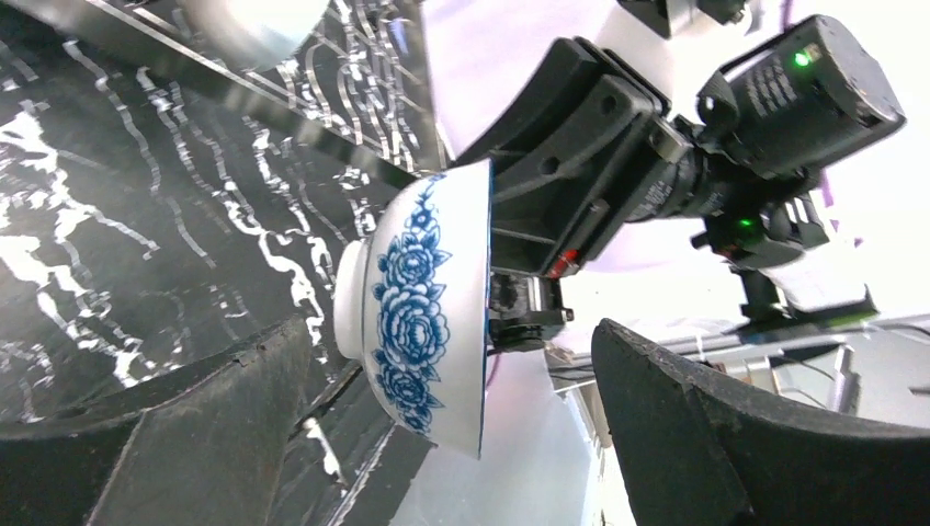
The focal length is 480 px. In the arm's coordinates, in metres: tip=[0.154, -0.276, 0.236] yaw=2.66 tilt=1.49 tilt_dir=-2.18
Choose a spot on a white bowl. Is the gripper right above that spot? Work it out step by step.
White bowl: at (411, 278)
Where the gripper would land: (372, 343)
Offset right in the image ≈ -0.014 m (measured in the arm's xy plane; from this camera angle, the point appears right of the landing spot)
Offset up in the image ≈ 0.011 m
Image right, in the arm's axes = (cos(yaw), sin(yaw)) = (cos(2.66), sin(2.66)) = (-0.886, 0.463)
Image up, in the arm's axes = (-sin(yaw), cos(yaw)) = (-0.463, -0.886)
Move = offset right * image right + offset up * image up = -0.014 * (-0.886, 0.463) + 0.011 * (-0.463, -0.886) = (0.007, -0.016) m
New position = tip + move = (0.154, -0.276) + (0.007, -0.016) = (0.161, -0.292) m
Distance to move = sqrt(0.007^2 + (-0.016)^2) = 0.017 m
Lined up (within 0.02 m)? 0.017 < 0.02, so yes
